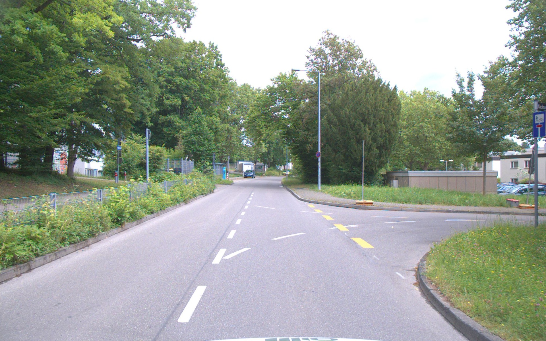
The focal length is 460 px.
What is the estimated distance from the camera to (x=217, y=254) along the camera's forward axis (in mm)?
8421

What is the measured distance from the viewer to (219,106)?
78.0 meters

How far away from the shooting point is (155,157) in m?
43.2

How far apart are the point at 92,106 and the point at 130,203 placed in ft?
48.3

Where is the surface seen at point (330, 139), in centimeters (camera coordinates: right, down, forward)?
(417, -213, 3635)

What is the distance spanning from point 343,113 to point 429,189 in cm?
1063

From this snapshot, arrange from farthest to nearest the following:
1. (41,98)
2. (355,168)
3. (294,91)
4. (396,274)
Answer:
1. (294,91)
2. (355,168)
3. (41,98)
4. (396,274)

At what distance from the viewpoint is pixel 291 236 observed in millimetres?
11258

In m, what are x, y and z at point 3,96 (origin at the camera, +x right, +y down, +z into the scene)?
(-11.06, -2.74, 18.54)

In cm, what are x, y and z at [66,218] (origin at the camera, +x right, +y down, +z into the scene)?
(-403, 92, 876)

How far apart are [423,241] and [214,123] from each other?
196 ft

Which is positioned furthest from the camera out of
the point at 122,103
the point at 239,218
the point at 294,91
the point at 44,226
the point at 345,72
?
the point at 294,91

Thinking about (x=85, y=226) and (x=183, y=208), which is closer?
(x=85, y=226)

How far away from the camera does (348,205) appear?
880 inches

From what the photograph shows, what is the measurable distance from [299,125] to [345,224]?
3524 cm

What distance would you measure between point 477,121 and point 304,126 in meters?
24.9

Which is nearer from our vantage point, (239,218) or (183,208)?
(239,218)

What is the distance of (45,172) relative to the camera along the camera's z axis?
2496 centimetres

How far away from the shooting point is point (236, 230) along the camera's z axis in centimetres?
1198

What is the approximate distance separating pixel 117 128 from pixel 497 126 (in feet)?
76.5

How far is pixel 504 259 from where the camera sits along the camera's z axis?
694cm

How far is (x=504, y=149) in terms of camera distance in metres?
27.1

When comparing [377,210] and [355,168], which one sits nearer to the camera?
[377,210]
